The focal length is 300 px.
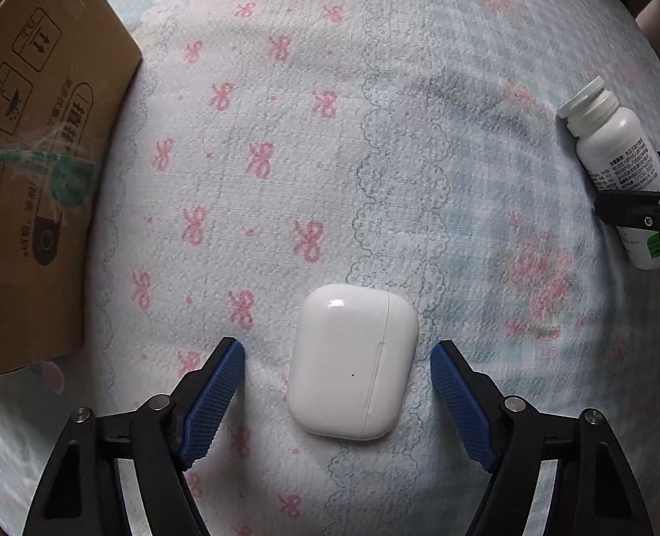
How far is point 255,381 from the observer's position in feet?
0.358

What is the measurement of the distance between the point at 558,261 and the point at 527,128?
0.227 feet

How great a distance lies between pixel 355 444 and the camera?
0.107m

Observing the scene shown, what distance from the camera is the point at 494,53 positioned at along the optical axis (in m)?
0.119

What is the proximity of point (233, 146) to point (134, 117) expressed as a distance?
0.065m

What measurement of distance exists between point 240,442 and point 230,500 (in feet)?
0.123

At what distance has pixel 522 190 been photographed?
11.4cm

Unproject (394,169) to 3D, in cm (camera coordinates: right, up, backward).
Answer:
(2.5, 3.8, -11.1)

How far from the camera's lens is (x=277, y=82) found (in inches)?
4.38

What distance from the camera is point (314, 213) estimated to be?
109 millimetres

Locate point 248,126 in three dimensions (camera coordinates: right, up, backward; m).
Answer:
(-0.034, 0.058, -0.110)

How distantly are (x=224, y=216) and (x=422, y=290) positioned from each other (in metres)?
0.080

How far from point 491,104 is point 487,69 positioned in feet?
0.083

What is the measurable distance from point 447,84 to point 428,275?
9.2cm

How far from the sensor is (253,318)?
0.109 meters

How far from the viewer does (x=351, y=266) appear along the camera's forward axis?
111 millimetres

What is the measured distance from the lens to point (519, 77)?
11.9 cm

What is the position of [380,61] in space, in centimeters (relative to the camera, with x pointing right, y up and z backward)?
(2.3, 9.7, -11.5)
